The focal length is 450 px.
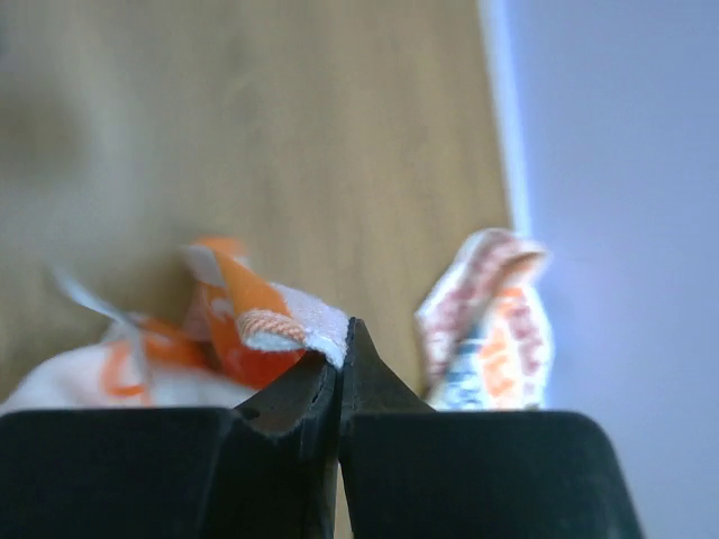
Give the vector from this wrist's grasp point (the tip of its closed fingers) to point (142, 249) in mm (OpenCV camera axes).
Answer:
(-137, -34, 137)

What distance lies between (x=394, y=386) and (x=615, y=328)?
47.6 cm

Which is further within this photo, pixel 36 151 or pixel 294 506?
pixel 36 151

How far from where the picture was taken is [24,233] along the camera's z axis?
0.816 ft

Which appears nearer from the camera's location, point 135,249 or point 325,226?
point 135,249

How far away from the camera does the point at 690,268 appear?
411mm

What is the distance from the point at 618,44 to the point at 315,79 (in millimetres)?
287

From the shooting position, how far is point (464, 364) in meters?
0.43

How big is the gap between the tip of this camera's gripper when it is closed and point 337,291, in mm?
230

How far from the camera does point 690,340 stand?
42.5cm

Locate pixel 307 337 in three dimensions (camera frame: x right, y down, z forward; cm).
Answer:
(-1.5, 1.7, 12.0)

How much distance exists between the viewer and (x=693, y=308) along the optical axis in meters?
0.42

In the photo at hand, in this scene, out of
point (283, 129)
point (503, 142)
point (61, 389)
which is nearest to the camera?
point (61, 389)

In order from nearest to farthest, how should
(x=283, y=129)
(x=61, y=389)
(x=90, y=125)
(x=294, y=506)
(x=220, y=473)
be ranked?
1. (x=220, y=473)
2. (x=294, y=506)
3. (x=61, y=389)
4. (x=90, y=125)
5. (x=283, y=129)

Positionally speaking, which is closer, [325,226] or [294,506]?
[294,506]

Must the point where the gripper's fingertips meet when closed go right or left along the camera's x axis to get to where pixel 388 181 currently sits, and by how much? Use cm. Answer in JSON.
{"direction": "right", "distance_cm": 3.0}

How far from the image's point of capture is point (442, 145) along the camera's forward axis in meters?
0.46

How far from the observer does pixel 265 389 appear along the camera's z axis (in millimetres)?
89

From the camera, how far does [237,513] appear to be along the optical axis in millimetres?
37

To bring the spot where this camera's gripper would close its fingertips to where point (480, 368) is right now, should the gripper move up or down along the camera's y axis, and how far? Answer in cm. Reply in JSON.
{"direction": "down", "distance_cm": 7.7}

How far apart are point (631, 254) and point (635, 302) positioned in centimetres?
5.1

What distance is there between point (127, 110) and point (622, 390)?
54.0 centimetres

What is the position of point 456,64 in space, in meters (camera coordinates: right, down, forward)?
(0.101, -0.223, 0.471)

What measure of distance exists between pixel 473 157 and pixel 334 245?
0.21 meters

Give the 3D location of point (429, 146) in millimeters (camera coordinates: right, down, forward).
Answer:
(68, -127, 446)

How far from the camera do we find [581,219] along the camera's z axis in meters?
0.48

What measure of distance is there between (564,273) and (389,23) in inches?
12.90
